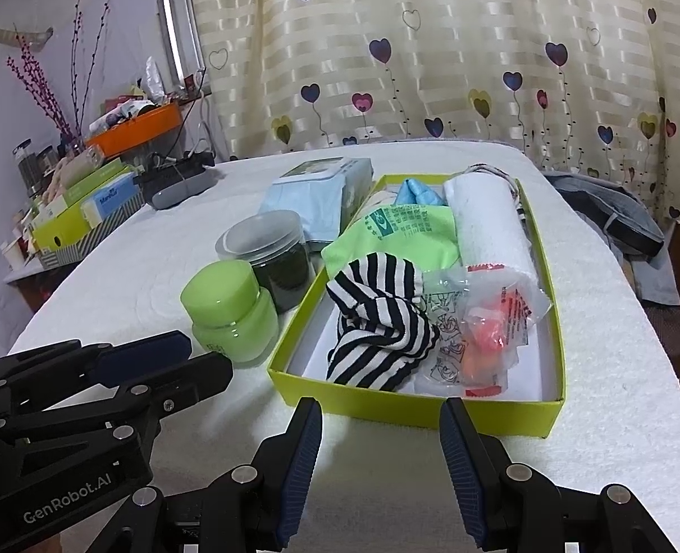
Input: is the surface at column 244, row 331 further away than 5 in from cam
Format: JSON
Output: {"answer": true}
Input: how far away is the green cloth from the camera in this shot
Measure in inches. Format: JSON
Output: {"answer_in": 8.6}
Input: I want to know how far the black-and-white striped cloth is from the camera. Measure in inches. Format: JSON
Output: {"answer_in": 6.1}
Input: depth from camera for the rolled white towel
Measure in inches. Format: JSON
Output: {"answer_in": 7.5}
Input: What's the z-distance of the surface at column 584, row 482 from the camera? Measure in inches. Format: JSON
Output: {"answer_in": 4.4}
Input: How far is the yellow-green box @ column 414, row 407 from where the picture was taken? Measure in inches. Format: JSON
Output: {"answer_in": 5.9}
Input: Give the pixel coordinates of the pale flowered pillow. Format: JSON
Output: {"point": null}
